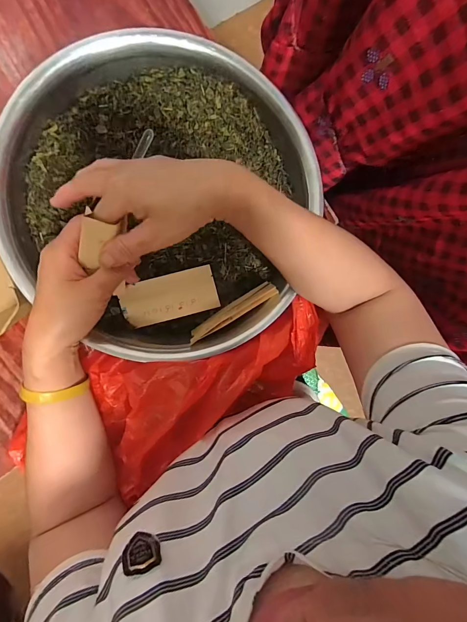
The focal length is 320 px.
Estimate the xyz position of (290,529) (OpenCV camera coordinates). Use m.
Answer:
(0.044, 0.168, 0.249)

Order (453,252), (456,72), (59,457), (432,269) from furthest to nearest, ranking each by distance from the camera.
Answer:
1. (432,269)
2. (453,252)
3. (59,457)
4. (456,72)

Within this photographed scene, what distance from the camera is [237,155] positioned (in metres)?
0.372

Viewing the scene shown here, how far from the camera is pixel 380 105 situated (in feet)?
1.031

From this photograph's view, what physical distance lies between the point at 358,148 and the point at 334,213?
108 mm

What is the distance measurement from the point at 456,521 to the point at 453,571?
1.03 inches

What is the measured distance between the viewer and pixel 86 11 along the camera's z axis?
1.351 feet

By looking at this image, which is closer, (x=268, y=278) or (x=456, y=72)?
(x=456, y=72)

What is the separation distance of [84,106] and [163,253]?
0.578ft

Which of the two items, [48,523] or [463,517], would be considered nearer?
[463,517]

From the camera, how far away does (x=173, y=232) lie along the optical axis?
264 millimetres

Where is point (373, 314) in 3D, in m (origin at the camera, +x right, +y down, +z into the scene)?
(0.143, 0.003, 0.331)

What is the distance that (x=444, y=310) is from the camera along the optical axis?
1.375 ft

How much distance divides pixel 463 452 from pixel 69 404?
328 mm

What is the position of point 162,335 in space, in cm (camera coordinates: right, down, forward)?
(-8.5, 2.9, 38.9)

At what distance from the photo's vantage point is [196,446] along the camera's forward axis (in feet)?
1.156

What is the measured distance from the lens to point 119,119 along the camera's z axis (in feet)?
1.217

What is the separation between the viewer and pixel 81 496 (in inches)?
12.83

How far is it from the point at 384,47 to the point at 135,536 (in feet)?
1.457

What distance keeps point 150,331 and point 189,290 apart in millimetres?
69

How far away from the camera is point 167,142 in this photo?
14.47 inches

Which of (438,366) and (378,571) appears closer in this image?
(378,571)

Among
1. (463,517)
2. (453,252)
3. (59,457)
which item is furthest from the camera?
(453,252)
